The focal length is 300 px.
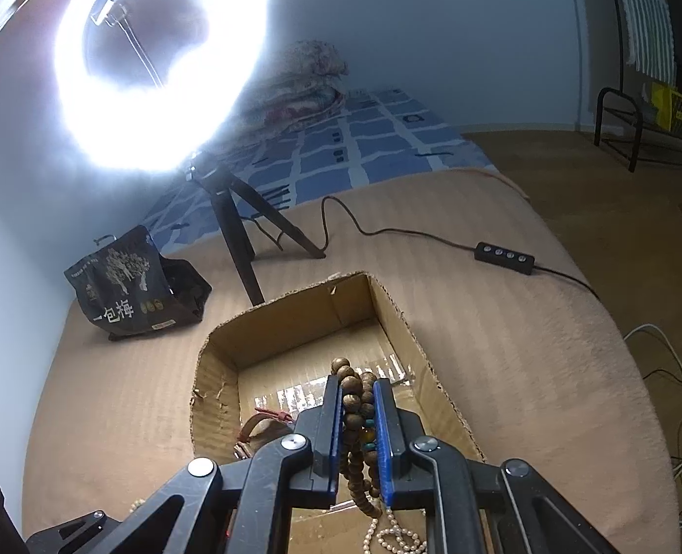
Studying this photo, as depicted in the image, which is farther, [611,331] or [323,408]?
[611,331]

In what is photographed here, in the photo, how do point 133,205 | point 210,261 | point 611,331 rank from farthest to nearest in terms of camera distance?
point 133,205
point 210,261
point 611,331

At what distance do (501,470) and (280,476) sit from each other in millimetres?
58

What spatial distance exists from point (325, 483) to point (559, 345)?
256mm

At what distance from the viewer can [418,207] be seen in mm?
422

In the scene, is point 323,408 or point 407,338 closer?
point 323,408

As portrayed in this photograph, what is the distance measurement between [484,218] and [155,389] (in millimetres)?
486

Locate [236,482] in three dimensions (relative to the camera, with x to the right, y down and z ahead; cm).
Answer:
(-2.9, 5.3, 6.2)

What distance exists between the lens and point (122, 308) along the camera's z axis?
1.200ft

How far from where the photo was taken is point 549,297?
0.842 ft

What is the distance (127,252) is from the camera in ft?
1.04

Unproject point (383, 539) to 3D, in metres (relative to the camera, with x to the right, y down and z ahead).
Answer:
(0.027, 0.178, 0.146)

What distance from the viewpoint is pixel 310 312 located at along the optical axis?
0.28 m

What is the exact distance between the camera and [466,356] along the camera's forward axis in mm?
242

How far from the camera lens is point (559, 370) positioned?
20.2 cm

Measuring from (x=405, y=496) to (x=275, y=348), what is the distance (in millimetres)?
241

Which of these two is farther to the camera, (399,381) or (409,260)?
(409,260)

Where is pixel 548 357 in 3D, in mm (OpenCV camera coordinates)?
(184, 68, 214)

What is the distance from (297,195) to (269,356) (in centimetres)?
37.1

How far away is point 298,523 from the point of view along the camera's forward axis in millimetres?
169

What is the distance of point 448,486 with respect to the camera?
5.5 centimetres

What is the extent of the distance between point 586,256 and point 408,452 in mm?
934

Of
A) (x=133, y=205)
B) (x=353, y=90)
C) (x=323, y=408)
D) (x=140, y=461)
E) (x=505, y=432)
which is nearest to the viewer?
(x=323, y=408)
